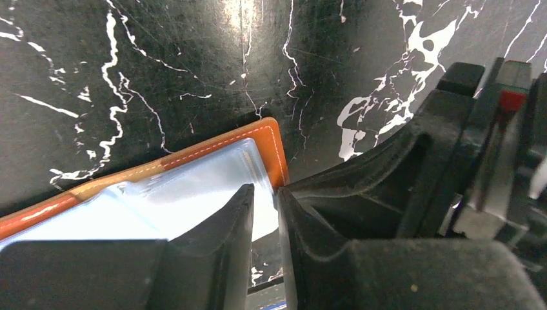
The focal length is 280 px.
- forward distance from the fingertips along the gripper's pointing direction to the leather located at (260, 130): 0.6 inches
